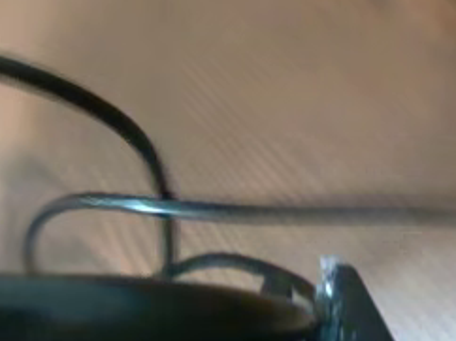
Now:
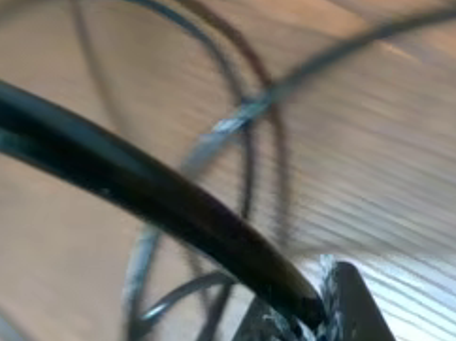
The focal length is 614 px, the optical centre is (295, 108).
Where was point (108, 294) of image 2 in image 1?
out of view
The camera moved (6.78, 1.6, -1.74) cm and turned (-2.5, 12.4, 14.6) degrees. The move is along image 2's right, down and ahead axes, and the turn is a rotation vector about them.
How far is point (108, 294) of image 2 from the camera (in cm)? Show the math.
Same point in image 1: out of view, so can't triangulate
Estimated depth ≈ 24.2 cm
